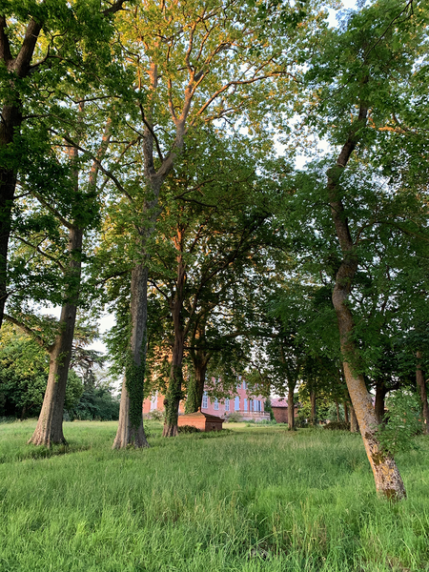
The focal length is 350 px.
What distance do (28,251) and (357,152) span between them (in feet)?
42.1

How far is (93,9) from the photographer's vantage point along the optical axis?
7180mm

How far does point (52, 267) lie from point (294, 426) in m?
21.5

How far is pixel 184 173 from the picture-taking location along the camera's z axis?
59.9 ft

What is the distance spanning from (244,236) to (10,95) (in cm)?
1378

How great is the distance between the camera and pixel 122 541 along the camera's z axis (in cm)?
341

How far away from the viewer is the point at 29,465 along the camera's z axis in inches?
323

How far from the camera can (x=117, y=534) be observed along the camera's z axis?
3607mm

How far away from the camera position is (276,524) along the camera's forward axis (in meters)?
4.14

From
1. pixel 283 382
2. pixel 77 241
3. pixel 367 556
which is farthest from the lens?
pixel 283 382

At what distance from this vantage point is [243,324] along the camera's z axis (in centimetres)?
2161

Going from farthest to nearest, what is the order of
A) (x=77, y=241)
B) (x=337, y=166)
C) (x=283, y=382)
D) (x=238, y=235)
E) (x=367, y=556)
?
(x=283, y=382) > (x=238, y=235) > (x=77, y=241) > (x=337, y=166) > (x=367, y=556)

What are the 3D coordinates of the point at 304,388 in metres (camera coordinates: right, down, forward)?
(7.18, 8.17, 27.73)

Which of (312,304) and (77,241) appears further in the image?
(77,241)

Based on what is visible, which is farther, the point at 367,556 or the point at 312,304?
the point at 312,304

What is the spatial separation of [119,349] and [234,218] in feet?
28.7

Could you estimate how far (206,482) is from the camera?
593 cm

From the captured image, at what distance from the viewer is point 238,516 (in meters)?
4.28

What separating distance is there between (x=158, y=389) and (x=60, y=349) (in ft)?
41.1

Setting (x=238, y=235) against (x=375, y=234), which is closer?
(x=375, y=234)

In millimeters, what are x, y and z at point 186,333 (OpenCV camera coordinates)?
(-1574, 2641, 19469)

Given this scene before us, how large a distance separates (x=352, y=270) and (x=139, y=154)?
14.1 meters

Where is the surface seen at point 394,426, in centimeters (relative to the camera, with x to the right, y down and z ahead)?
(263, 206, 509)
